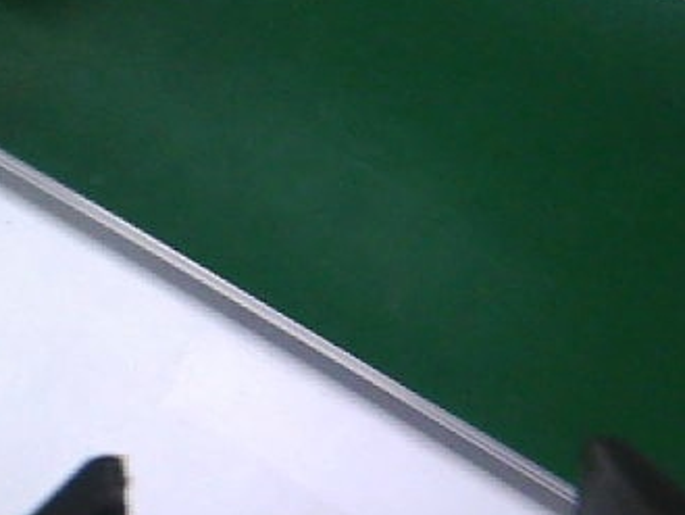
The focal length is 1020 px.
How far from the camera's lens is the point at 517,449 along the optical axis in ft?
0.923

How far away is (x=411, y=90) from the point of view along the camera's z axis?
0.307 meters

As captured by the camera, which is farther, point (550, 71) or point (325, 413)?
point (325, 413)

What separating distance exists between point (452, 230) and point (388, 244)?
0.063 ft

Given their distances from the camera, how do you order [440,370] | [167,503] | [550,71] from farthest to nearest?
1. [167,503]
2. [550,71]
3. [440,370]

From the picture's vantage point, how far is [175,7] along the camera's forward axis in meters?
0.316

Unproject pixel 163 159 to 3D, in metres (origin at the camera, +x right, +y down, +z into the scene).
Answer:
(-0.053, -0.029, 0.303)

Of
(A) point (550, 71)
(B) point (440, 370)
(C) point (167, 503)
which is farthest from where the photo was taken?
(C) point (167, 503)

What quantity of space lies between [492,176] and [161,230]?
0.098 metres

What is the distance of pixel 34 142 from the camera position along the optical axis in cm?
30.6

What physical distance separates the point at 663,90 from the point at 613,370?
86 millimetres

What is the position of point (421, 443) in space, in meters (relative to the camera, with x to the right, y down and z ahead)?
(0.027, 0.063, 0.352)

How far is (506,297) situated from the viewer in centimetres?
29.1

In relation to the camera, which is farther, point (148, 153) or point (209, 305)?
point (209, 305)

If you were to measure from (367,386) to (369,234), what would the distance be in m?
0.080

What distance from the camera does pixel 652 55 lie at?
30.9 cm

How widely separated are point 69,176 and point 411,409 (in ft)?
0.456

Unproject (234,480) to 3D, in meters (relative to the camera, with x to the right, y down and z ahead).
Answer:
(-0.037, 0.076, 0.350)

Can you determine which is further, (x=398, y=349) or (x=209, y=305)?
(x=209, y=305)

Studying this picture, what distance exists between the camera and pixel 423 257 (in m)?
0.295

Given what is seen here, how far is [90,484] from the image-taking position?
11.2 centimetres

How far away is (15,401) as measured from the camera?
1.175 feet

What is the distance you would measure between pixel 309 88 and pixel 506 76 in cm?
6.0
